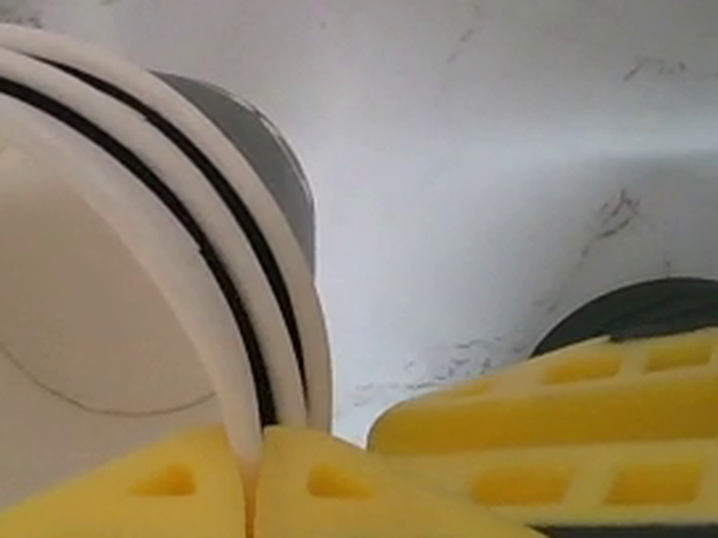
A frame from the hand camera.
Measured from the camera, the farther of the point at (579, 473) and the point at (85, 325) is the point at (85, 325).
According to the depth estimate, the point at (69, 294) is 16.6 centimeters from the camera.
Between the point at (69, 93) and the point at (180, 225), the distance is 1.7 centimeters.
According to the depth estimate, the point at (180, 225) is 9.8 centimeters from the camera.
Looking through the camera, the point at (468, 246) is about 27.0 centimeters away.
